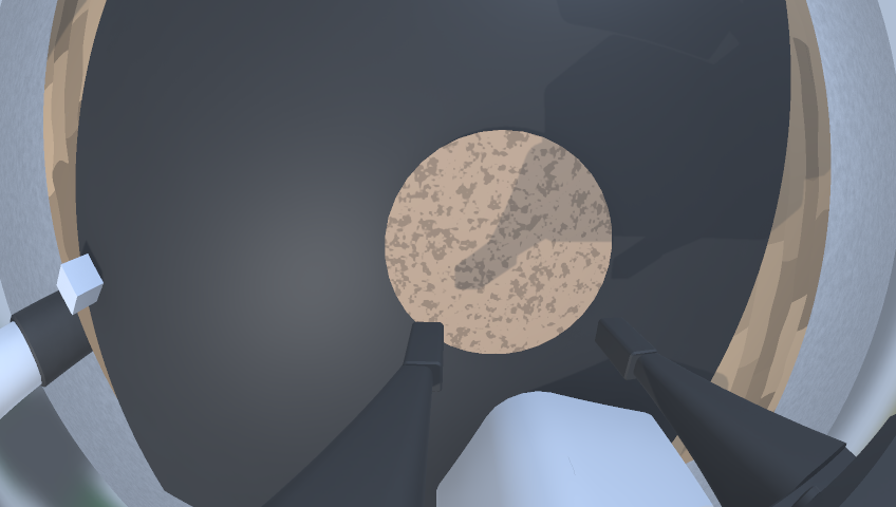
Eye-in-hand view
Q1. How should I move — left/right, up/down — so the gripper aims at the coaster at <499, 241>?
A) 0 in left, then 1 in down B) 0 in left, then 1 in up
A1. B

Q2. What vertical correction in the tool frame aligns the tool tip with point <400, 154>?
A) 2 in up B) 2 in down
A2. A

Q3. How far off is the cube from the hand's fingertips?
A) 2 in B) 4 in C) 6 in D) 10 in
A3. D

Q4. Relative to the claw's center line in the wrist camera, how far up or down is point <741, 390>?
A) 3 in up B) 3 in down
A4. B

Q5. How far should the hand move laterally to line up with point <741, 390>?
A) 7 in left B) 7 in right
A5. B

